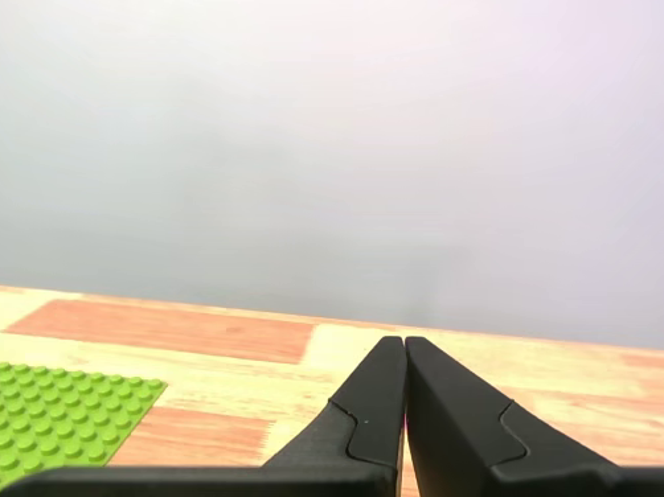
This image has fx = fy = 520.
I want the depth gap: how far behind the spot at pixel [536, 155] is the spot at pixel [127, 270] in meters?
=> Depth difference is 0.203 m.
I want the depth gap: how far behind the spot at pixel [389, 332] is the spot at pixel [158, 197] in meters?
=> Depth difference is 0.533 m.
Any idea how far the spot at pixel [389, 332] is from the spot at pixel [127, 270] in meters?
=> My estimate is 0.768 m.
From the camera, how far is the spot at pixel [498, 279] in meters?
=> That's 0.994 m.
